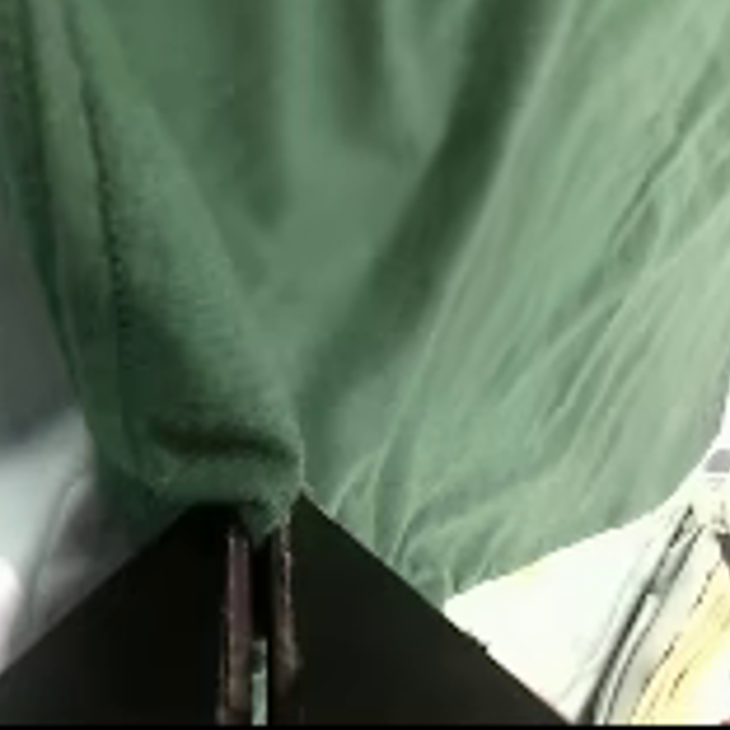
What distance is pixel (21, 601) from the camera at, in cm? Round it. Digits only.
19
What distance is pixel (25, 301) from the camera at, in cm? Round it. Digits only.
16
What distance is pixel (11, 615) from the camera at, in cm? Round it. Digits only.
19
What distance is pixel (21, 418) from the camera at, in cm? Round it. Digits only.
17
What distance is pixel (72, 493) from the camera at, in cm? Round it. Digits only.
19
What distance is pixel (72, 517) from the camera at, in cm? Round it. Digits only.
19
